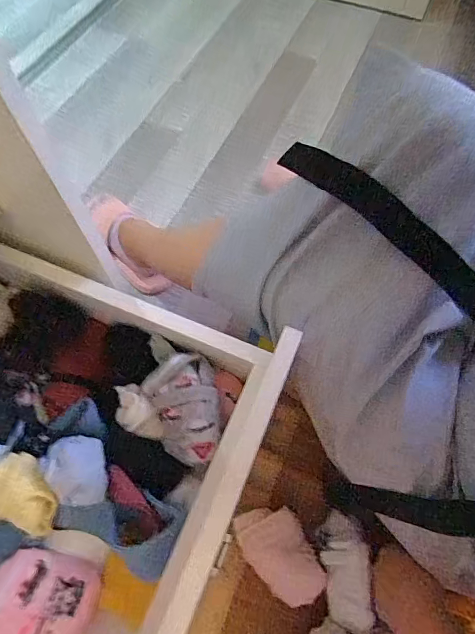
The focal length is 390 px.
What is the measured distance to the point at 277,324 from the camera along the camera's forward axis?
1.339 ft

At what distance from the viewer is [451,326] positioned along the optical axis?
340mm

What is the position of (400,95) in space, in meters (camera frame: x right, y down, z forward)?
(0.142, -0.193, 0.331)

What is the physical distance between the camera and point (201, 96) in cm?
119.6

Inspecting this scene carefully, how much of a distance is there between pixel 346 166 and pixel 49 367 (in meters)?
0.41

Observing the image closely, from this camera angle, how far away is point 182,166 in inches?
39.82

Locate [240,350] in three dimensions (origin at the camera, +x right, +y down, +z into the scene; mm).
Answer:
(5, 34, 411)

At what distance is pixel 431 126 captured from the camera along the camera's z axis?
12.74 inches

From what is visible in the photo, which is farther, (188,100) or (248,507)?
(188,100)

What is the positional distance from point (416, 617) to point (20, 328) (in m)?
0.53

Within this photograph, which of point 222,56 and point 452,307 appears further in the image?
point 222,56

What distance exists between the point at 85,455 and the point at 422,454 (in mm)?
328

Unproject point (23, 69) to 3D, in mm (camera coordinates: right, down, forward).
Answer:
(-547, -639, 1039)

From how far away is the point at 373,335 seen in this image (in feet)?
1.18

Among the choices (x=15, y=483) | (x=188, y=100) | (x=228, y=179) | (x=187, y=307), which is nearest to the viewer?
(x=15, y=483)

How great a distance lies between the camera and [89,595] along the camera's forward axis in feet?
1.29

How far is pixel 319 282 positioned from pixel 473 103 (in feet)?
0.66

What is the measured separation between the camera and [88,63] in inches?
42.85

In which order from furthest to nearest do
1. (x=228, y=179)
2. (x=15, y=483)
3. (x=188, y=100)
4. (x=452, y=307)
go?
1. (x=188, y=100)
2. (x=228, y=179)
3. (x=15, y=483)
4. (x=452, y=307)

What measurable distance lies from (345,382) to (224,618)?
0.988ft

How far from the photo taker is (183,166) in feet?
3.31

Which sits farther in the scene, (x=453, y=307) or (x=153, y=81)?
(x=153, y=81)

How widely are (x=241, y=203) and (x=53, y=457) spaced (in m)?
0.61
